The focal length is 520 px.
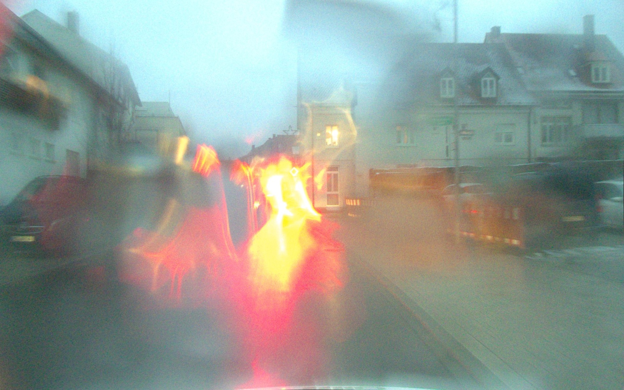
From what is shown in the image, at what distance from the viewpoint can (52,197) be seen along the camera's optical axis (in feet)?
40.5

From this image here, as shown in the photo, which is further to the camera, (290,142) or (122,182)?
(290,142)

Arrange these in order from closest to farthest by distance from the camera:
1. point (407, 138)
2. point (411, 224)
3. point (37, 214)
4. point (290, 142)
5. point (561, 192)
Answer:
point (37, 214)
point (561, 192)
point (411, 224)
point (407, 138)
point (290, 142)

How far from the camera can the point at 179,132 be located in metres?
73.0

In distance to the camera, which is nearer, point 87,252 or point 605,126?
point 87,252

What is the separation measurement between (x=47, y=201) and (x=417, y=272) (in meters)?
8.74

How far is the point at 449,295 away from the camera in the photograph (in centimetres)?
739

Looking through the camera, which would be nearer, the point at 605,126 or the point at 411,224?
the point at 411,224

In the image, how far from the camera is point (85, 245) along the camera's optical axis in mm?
13061

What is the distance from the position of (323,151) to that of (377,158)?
3.62 meters

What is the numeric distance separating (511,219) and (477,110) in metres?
24.9

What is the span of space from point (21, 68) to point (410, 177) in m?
19.7

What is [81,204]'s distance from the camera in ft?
43.0

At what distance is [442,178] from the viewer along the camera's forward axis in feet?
94.5

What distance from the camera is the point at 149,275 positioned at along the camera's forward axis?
31.0 feet

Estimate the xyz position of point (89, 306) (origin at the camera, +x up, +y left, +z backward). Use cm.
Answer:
(-146, 303, -699)

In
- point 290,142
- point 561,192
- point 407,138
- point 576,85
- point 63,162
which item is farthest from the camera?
point 290,142

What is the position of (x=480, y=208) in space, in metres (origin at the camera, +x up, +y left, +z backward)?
(-0.41, -4.27, -13.67)

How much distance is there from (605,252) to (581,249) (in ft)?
2.05

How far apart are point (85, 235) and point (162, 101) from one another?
215 feet

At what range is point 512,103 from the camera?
34.8 metres

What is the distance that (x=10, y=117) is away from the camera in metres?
19.5

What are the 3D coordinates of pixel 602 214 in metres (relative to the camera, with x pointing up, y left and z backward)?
(-0.52, -7.05, -12.95)
